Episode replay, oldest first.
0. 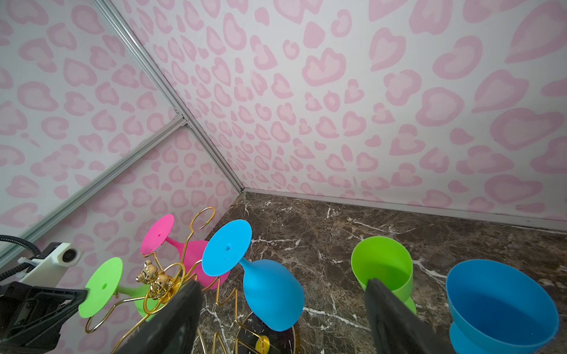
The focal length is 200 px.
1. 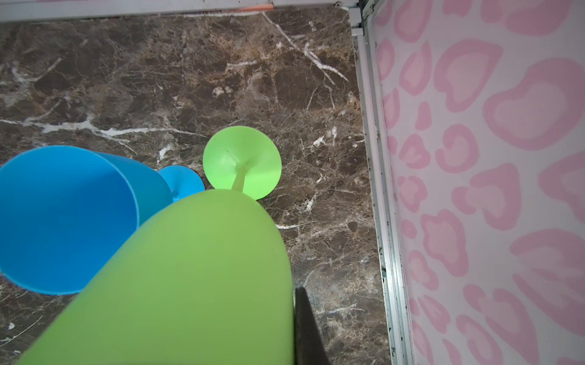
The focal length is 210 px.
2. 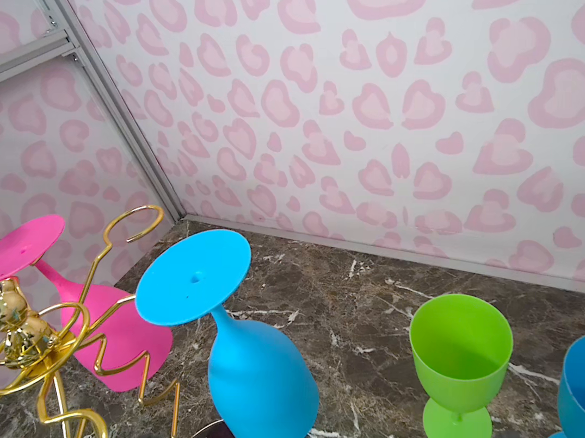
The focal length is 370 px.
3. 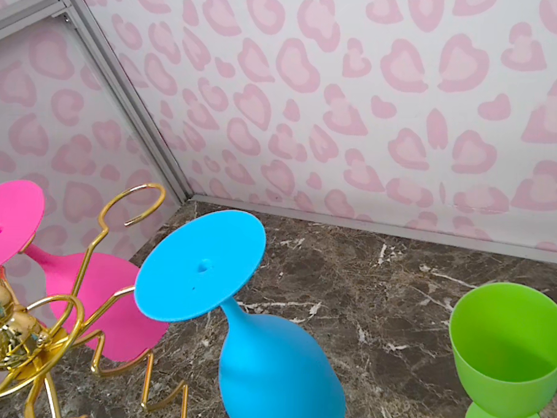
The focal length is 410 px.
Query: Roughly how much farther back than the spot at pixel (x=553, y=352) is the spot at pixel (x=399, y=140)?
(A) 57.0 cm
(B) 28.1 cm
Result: B
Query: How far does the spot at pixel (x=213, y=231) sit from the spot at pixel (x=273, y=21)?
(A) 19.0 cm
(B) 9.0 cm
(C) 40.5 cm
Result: C
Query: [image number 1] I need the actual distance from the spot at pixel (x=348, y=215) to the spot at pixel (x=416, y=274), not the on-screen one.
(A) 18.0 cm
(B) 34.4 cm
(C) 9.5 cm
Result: A
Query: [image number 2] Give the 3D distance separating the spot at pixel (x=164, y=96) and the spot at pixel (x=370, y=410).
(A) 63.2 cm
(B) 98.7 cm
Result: A
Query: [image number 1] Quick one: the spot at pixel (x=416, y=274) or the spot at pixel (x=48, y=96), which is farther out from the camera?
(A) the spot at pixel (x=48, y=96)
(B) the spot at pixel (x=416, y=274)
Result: B
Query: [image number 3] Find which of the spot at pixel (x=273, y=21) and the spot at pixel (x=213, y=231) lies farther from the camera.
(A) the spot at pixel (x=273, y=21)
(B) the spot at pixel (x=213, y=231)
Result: A
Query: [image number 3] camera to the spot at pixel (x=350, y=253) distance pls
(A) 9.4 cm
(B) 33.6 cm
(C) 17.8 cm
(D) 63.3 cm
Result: D
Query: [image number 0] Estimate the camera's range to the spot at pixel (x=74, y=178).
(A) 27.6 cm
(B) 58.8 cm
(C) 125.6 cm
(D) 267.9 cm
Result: B
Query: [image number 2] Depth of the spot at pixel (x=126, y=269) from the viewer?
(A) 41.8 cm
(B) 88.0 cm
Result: B
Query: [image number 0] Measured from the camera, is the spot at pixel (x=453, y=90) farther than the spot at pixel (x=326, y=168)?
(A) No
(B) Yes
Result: A
